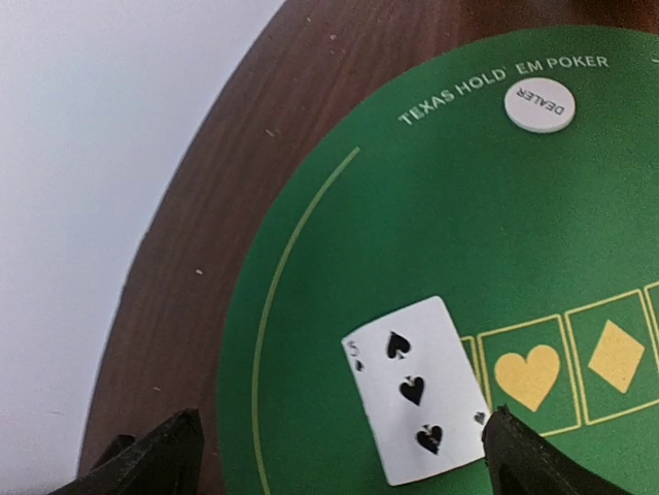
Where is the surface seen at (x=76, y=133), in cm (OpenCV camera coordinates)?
(-27.3, -12.9, 27.3)

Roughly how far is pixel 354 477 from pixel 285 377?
0.073 m

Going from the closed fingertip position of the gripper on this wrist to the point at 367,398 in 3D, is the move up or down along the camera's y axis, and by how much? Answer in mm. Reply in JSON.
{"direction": "down", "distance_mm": 22}

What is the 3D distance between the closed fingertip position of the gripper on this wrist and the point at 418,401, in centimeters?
7.8

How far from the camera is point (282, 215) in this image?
0.830 ft

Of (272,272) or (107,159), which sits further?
(107,159)

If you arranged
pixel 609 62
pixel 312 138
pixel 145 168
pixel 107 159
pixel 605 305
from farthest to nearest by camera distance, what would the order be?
1. pixel 145 168
2. pixel 107 159
3. pixel 312 138
4. pixel 609 62
5. pixel 605 305

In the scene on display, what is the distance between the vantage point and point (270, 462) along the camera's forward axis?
0.184 m

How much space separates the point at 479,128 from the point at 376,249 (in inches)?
4.05

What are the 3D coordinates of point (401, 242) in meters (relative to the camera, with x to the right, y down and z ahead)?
(0.036, -0.009, 0.198)

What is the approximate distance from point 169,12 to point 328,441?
472 millimetres

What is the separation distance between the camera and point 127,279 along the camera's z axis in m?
0.348

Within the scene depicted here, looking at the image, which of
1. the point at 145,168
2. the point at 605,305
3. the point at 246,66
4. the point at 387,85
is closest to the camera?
the point at 605,305

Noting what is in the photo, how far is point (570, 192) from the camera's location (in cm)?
15.8

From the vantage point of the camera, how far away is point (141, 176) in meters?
0.350

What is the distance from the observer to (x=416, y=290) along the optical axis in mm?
183

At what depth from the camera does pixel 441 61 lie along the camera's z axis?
23.6 cm

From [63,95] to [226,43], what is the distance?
23.1 centimetres

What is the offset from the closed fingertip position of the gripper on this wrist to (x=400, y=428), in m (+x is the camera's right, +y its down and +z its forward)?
(0.030, 0.033, 0.065)

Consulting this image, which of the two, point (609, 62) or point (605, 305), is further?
point (609, 62)

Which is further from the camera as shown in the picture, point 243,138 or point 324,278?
point 243,138

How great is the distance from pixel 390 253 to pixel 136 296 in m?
0.280

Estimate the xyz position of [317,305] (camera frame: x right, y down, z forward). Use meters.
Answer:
(-0.013, 0.029, 0.209)

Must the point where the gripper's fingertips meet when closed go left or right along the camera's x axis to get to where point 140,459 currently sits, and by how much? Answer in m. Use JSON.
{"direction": "left", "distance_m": 0.047}

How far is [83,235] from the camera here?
0.999 ft

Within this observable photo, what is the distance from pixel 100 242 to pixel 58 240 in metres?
0.051

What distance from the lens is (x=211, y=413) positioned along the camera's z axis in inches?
8.73
